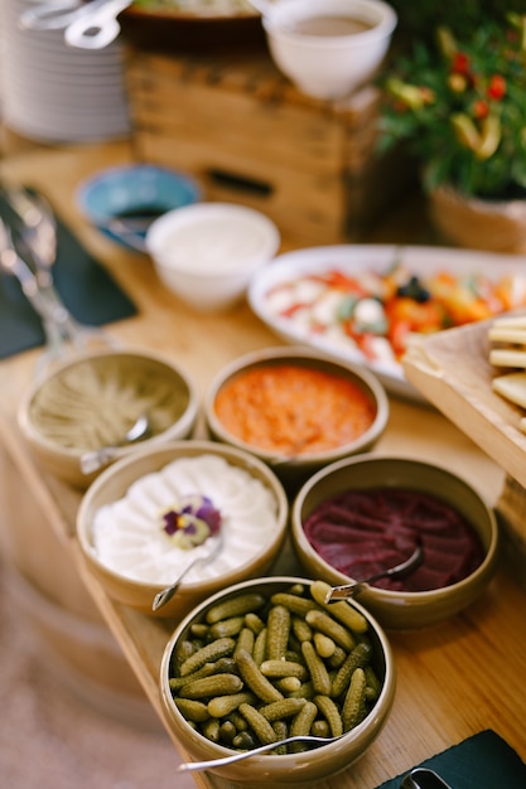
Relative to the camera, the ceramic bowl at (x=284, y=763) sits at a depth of 0.9 metres.
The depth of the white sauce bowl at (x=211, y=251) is 1.4 metres.
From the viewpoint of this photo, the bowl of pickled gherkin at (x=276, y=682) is 0.9 metres away.
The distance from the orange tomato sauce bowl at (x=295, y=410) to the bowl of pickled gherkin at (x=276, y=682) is 0.3 metres.
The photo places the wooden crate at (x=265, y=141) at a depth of 1.4 metres.
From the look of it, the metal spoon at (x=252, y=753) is 0.9 metres from the camera.
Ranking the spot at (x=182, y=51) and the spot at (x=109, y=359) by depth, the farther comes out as the spot at (x=182, y=51).
